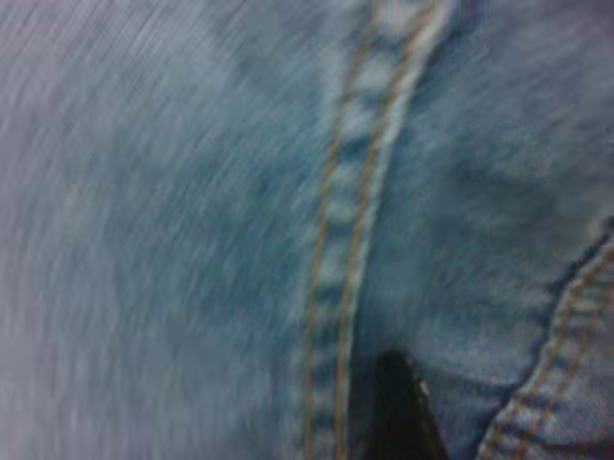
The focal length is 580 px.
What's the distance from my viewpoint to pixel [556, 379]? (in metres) 0.117 m
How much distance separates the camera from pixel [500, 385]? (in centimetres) 11.8 cm
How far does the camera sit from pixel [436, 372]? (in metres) 0.117 m
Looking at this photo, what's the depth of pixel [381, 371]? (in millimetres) 114 mm
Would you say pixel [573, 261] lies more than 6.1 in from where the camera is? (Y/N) N
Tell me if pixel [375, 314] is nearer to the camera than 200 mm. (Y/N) Y
